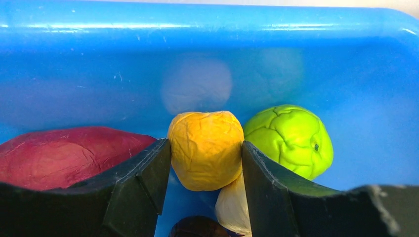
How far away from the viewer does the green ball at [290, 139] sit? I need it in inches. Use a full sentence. Judging by eye, the green ball at [290, 139] is 5.8 inches from the camera.
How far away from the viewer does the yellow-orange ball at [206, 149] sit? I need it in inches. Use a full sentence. Judging by eye, the yellow-orange ball at [206, 149] is 5.1 inches from the camera.
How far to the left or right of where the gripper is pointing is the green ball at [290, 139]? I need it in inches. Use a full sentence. The lateral offset of the green ball at [290, 139] from the gripper fingertips is 2.3 inches to the right.
